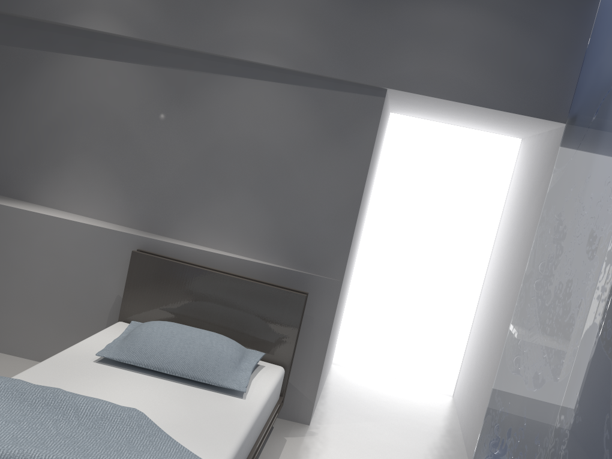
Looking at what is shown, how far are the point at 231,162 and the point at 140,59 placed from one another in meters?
0.82

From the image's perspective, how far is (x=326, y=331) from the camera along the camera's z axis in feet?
10.2

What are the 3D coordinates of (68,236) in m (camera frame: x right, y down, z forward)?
(-1.39, 0.04, 3.12)

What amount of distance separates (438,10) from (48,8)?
2.22 meters

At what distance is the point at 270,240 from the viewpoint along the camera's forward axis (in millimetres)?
3103

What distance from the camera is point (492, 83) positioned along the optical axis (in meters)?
2.80

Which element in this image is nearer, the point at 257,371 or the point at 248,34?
the point at 257,371

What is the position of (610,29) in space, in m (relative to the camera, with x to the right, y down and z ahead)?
(1.38, -0.91, 2.41)

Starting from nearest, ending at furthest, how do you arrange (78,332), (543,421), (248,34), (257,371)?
(543,421) < (257,371) < (248,34) < (78,332)

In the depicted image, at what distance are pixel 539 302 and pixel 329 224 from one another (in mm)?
1160

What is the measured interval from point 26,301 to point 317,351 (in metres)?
1.77

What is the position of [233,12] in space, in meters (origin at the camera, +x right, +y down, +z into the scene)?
(-0.40, -1.20, 2.95)

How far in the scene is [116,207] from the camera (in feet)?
10.7

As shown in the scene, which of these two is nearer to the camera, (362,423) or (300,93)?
(300,93)

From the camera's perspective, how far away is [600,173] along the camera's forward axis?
2114 millimetres

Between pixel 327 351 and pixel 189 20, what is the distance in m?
2.07

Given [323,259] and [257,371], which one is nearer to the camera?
[257,371]

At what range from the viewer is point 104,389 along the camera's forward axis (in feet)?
7.32

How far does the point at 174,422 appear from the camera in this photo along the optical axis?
210cm

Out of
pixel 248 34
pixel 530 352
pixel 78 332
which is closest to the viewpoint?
pixel 530 352

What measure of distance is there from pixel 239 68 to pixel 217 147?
0.47 metres

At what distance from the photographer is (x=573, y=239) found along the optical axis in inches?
87.8

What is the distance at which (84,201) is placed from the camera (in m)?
3.28
